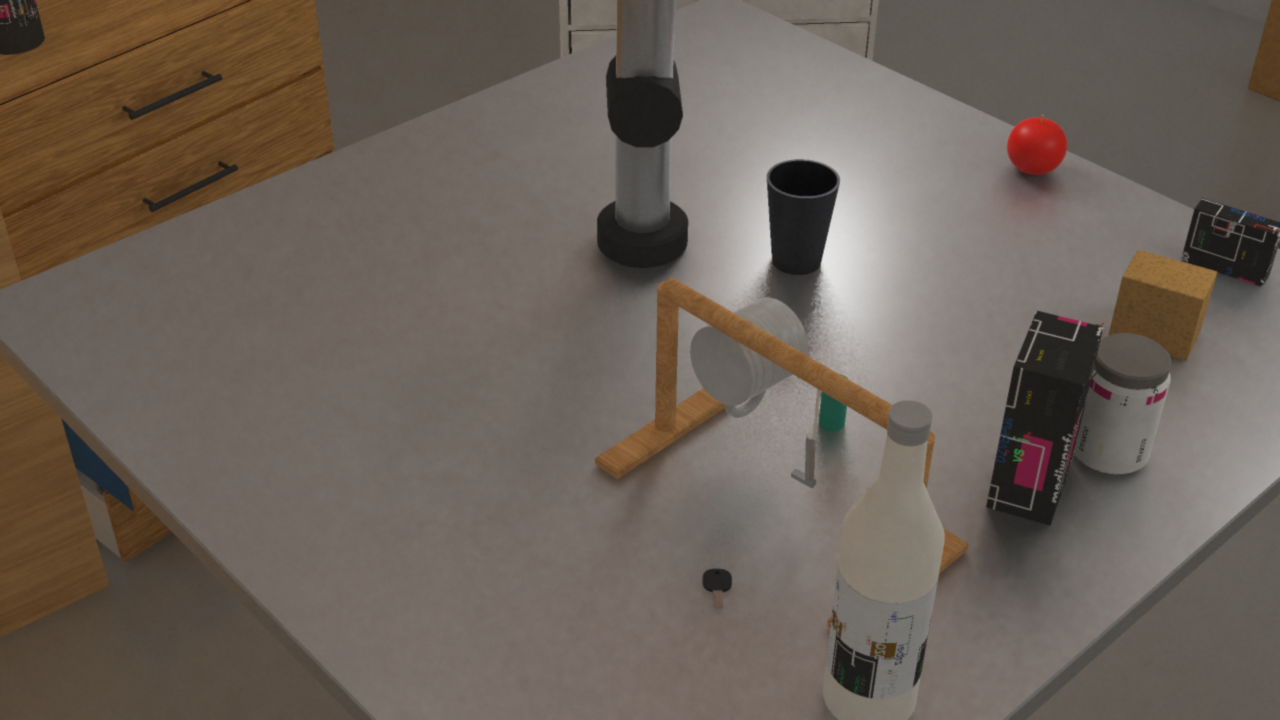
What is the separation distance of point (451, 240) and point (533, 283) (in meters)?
0.129

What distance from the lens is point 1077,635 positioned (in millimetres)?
1350

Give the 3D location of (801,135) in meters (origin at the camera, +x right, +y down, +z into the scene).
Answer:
(0.204, -0.284, 2.003)

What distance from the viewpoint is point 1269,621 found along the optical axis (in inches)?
103.63

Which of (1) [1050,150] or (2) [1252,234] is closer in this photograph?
(2) [1252,234]

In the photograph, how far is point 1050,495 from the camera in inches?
56.41

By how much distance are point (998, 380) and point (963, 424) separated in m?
0.084

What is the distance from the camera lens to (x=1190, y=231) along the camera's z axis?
1.765 m

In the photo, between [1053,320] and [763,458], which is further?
[763,458]

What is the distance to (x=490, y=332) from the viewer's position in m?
1.678

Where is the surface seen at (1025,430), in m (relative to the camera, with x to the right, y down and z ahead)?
(0.341, 0.062, 1.402)

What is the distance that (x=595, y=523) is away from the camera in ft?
4.766

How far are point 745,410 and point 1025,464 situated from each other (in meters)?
0.260

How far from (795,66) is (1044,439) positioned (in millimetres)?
894

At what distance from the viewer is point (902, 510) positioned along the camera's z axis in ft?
3.745

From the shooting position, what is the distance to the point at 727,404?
4.740ft

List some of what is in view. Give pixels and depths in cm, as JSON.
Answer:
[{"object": "hex key", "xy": [809, 464], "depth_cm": 139.9}, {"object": "box", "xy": [1043, 416], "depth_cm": 138.6}]

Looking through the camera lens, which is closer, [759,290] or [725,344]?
[725,344]
